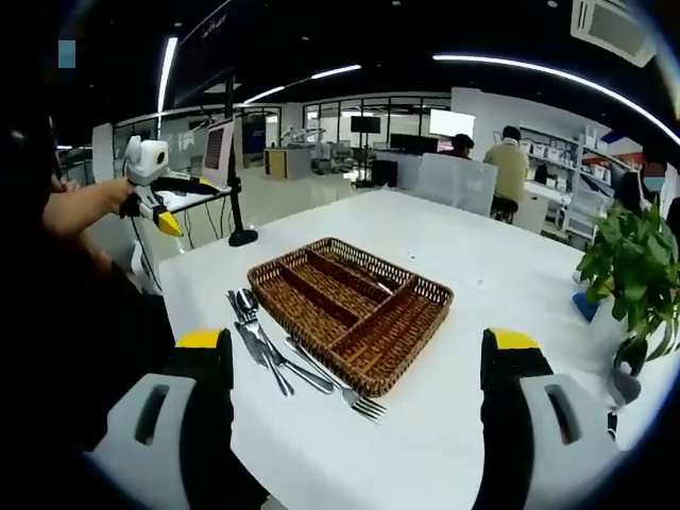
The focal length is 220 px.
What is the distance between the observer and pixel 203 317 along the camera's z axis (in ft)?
1.195

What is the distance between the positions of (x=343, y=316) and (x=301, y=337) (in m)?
0.084

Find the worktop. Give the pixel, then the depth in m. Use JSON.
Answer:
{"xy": [500, 275], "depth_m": 0.523}

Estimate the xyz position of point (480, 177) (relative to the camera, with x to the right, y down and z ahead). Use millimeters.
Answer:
(667, -307, 1006)

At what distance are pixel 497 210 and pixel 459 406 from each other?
2.259 meters

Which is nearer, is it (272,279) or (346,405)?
(346,405)

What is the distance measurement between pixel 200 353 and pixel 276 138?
6565 mm

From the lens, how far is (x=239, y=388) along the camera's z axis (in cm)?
24.7

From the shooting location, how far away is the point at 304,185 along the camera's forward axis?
4784mm

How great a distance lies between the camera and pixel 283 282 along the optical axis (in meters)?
0.487

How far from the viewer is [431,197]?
1191 mm

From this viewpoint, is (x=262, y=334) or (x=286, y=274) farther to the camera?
(x=286, y=274)

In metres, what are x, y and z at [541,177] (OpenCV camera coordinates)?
(4.232, -1.321, 3.581)

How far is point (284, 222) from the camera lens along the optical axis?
2.672 feet

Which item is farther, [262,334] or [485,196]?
[485,196]

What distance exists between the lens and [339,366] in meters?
0.276

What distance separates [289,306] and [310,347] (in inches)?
4.73

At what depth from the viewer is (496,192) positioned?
189.2 cm
